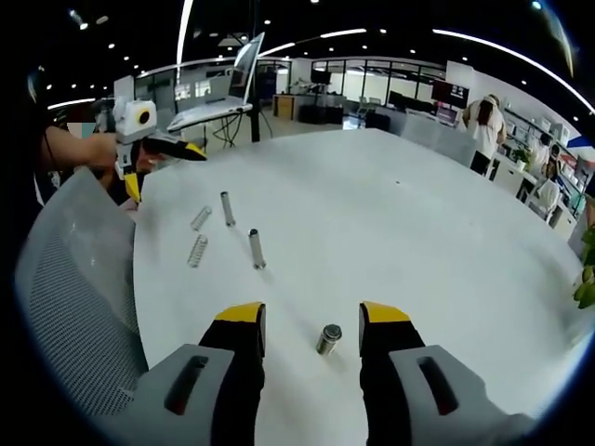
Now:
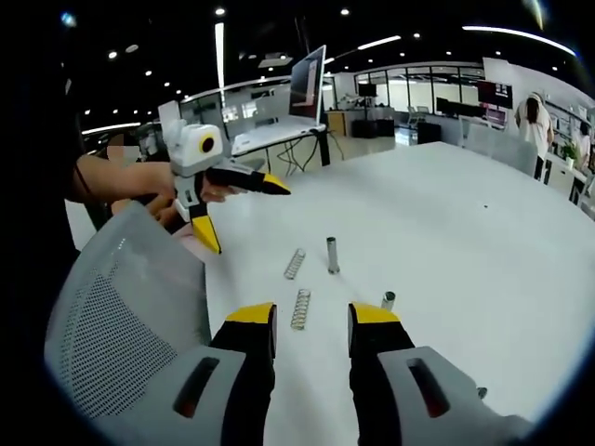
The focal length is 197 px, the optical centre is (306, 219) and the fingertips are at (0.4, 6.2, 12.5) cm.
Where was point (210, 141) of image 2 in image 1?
[146, 114]
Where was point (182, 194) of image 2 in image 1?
[121, 158]
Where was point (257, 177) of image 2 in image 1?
[181, 146]
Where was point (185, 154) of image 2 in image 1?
[126, 125]
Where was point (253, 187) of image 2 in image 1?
[178, 154]
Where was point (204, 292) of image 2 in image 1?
[132, 247]
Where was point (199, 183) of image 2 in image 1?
[136, 150]
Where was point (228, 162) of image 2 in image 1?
[160, 133]
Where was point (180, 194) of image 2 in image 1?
[119, 158]
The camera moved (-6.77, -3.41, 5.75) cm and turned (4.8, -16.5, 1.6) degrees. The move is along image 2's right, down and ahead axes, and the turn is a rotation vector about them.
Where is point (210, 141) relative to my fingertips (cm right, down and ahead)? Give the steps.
In image 1: (146, 114)
Lens distortion: too large to triangulate
Estimated depth ≈ 22.5 cm
Right of the camera ≈ -12.7 cm
Down from the camera ≈ -10.3 cm
From the fingertips = (right, down, depth) − fingertips = (-12.7, -10.3, 22.5) − (0.4, 6.2, 12.5) = (-13.1, -16.5, 10.0) cm
Would closing now pinch that exact spot? no
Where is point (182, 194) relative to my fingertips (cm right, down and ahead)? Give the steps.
In image 1: (121, 158)
Lens distortion: too large to triangulate
Estimated depth ≈ 21.8 cm
Right of the camera ≈ -16.0 cm
Down from the camera ≈ -3.2 cm
From the fingertips = (right, down, depth) − fingertips = (-16.0, -3.2, 21.8) − (0.4, 6.2, 12.5) = (-16.4, -9.4, 9.3) cm
Would closing now pinch that exact spot? no
